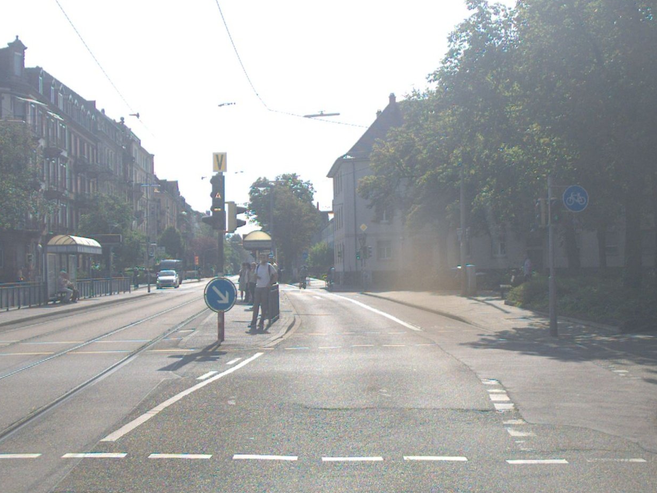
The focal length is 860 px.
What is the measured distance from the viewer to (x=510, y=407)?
960 cm

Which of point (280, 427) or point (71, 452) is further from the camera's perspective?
point (280, 427)

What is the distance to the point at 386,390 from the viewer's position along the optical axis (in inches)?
420

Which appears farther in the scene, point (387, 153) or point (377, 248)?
point (377, 248)

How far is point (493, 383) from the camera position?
37.5 feet

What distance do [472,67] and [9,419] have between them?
1971 cm

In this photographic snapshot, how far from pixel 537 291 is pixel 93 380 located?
18.9 m

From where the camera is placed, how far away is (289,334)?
20211mm

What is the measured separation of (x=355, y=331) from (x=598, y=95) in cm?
878

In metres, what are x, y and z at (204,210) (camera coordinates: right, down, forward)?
(-2.55, -0.71, 17.60)

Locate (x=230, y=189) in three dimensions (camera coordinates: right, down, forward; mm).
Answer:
(-2035, -1126, 17813)

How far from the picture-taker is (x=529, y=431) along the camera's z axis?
808 centimetres

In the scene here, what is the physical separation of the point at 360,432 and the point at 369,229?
214 feet

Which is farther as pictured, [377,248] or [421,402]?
[377,248]

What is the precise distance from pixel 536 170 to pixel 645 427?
17238 mm

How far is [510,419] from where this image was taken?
348 inches

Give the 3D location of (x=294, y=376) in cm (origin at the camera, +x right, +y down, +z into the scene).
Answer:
(-47, 174, 1198)

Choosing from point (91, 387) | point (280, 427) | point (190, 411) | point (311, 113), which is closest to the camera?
point (280, 427)

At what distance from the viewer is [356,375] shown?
12.2 m

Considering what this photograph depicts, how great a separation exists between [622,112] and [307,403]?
50.5 ft

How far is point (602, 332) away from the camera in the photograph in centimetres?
2002

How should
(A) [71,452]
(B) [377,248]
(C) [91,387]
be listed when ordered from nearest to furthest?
(A) [71,452] < (C) [91,387] < (B) [377,248]

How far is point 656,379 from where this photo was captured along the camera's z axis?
11.5 m
